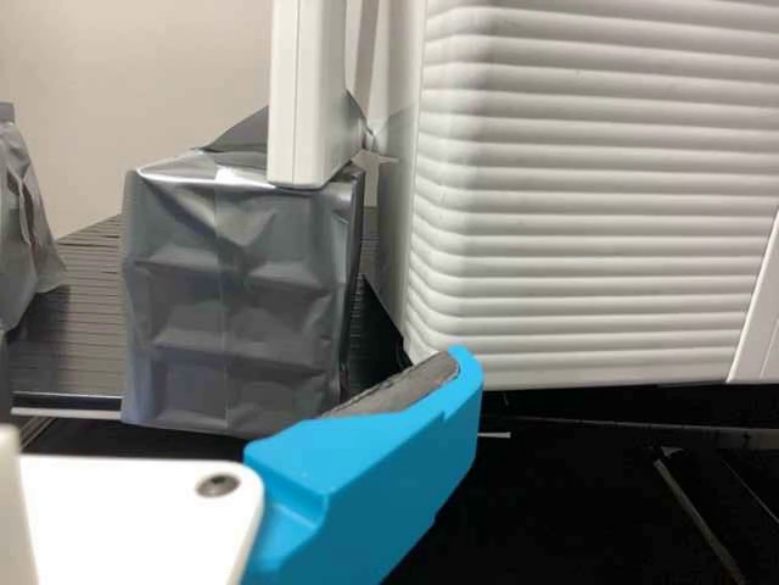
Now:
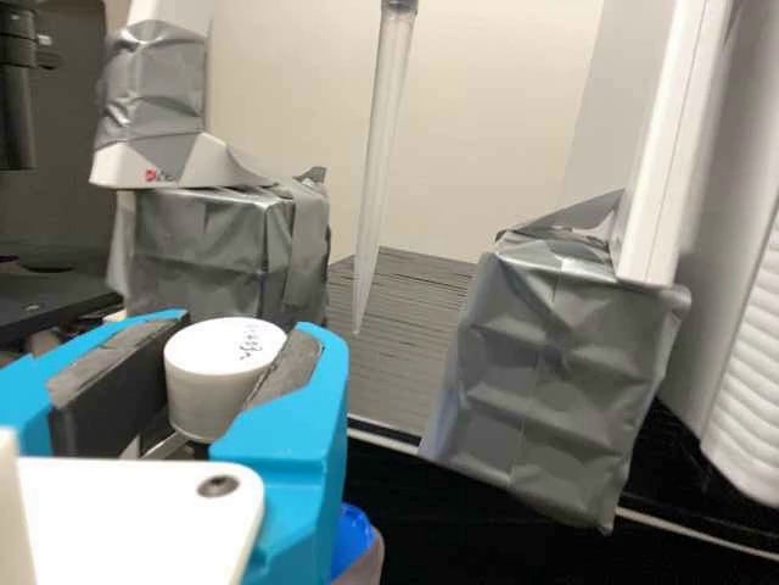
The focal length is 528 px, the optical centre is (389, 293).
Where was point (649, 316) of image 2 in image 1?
[316, 221]
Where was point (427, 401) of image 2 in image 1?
hidden
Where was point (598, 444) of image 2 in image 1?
[302, 366]
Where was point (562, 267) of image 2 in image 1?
[218, 179]
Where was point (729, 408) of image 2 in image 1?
[413, 304]
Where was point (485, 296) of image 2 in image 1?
[140, 225]
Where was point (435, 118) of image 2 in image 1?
[200, 46]
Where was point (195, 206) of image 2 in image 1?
out of view
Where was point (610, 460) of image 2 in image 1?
[317, 379]
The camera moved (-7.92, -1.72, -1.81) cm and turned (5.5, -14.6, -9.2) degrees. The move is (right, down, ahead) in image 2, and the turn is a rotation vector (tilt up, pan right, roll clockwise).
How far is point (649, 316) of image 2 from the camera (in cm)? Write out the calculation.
In image 1: (316, 221)
Lens distortion: small
Without the rotation = (316, 221) rotated by (-5.5, 14.6, 9.2) degrees = (459, 272)
Shift in x = 459 − 649 = -190 px
Pixels from centre = 459 − 389 = 70 px
Depth = (focal length × move right − pixels from centre × move ahead) / shift = (528 × (-7.92) − 70 × (-1.81)) / (-190) = (-4181.76 − (-126.7)) / (-190) = -4055.06 / (-190) = 21.3 cm
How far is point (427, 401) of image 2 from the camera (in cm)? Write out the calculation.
In image 1: hidden, so can't triangulate
Depth by eye ≈ 34.3 cm
